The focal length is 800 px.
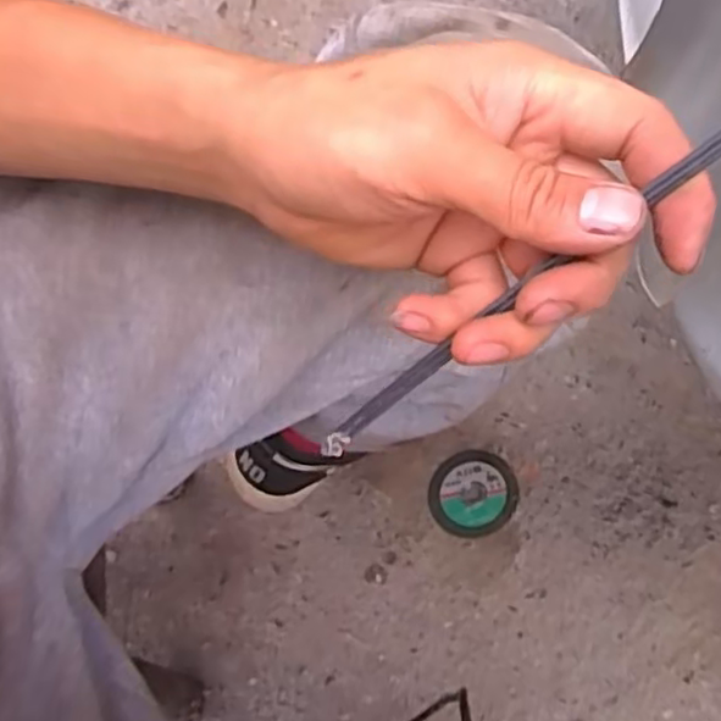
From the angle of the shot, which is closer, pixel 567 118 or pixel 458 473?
pixel 567 118

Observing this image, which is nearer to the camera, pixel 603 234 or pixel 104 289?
pixel 603 234

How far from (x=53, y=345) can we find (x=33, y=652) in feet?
0.426

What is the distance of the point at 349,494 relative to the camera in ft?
2.526

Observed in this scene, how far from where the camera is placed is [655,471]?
739 mm

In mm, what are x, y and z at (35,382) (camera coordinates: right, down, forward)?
(-141, 9, 368)

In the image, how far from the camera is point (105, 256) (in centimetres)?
34.6

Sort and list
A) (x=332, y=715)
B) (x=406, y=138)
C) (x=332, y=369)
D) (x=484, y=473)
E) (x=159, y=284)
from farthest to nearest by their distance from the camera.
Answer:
1. (x=484, y=473)
2. (x=332, y=715)
3. (x=332, y=369)
4. (x=159, y=284)
5. (x=406, y=138)

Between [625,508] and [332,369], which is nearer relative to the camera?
[332,369]

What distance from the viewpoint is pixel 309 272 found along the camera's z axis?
1.083 ft

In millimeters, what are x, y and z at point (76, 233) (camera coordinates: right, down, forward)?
(-117, -53, 347)

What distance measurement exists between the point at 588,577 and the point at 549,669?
0.285 feet

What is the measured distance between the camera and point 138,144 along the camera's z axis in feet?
0.852

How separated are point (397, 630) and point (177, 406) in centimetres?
41.9

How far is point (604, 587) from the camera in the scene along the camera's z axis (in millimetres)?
698

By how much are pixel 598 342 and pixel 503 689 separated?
352mm

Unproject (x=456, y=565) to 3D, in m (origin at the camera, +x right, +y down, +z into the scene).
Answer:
(0.091, 0.189, 0.732)

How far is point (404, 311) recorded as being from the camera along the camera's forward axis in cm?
23.6

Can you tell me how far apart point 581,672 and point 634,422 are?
0.239m

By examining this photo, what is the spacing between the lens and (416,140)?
20.7cm

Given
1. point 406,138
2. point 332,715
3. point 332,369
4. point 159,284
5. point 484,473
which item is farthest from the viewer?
point 484,473

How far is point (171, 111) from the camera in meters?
0.244

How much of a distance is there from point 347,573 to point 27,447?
1.373 ft
